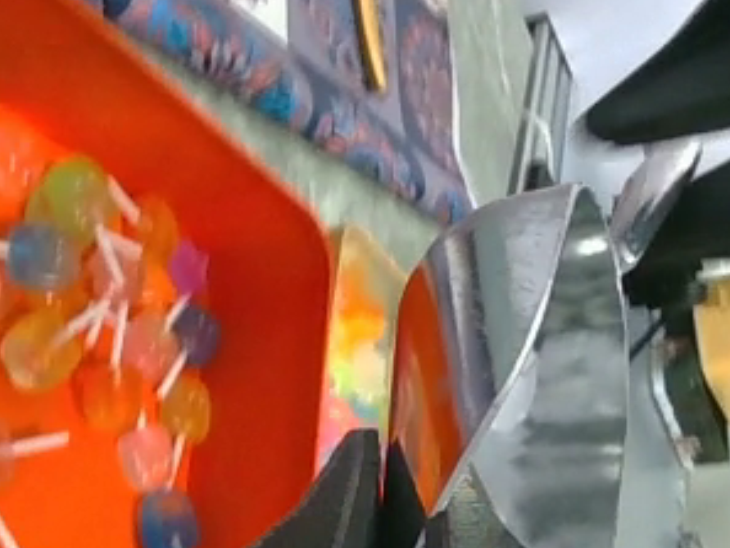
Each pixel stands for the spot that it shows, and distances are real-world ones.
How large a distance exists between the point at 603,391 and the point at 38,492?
0.183 meters

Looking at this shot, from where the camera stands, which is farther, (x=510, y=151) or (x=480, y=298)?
(x=510, y=151)

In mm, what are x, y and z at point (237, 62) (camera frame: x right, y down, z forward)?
(-51, -85, 402)

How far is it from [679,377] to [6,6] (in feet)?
2.960

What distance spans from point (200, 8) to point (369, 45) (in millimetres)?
161

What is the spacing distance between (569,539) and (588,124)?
98mm

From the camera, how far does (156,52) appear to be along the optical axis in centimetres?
38.0

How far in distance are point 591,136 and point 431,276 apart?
8.1cm

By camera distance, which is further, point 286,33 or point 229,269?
point 286,33

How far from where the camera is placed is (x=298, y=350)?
0.343 m

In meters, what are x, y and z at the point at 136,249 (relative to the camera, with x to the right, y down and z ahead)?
(-0.075, -0.008, 0.330)

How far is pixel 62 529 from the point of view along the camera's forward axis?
0.288m

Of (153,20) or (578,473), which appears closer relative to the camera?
(578,473)

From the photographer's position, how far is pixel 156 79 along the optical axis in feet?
0.930

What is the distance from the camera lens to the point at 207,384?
357 millimetres

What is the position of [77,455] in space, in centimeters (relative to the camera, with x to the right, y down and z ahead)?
(-8.7, 5.6, 29.9)

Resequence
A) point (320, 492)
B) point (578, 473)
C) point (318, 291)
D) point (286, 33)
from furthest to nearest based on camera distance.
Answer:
point (286, 33)
point (318, 291)
point (578, 473)
point (320, 492)

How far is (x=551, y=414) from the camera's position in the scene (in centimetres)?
16.0

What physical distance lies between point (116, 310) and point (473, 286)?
0.670 feet

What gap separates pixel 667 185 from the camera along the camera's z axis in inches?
9.06

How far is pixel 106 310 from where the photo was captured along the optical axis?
0.318m

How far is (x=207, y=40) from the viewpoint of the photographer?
1.273 ft

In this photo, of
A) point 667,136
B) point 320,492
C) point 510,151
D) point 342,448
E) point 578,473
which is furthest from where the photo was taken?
point 510,151
